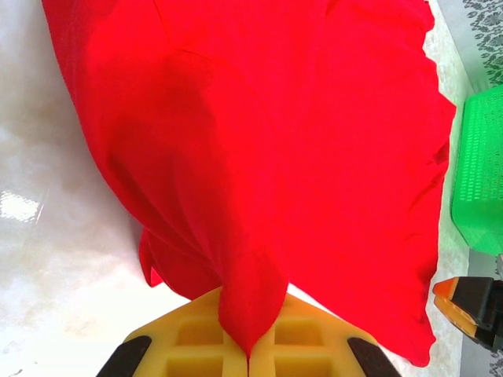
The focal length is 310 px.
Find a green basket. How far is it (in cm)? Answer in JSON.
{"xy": [477, 198], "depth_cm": 55.6}
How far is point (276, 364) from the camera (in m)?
0.06
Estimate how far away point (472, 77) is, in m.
0.70
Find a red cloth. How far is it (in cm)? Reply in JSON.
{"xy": [331, 165], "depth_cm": 30.5}
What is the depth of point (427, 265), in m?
0.44
